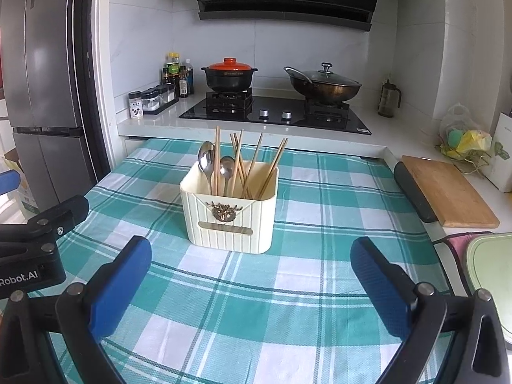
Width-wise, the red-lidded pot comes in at 8.0 inches.
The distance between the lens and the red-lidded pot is 37.7 inches.
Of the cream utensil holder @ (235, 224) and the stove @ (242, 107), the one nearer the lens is the cream utensil holder.
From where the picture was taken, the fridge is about 31.9 inches away.
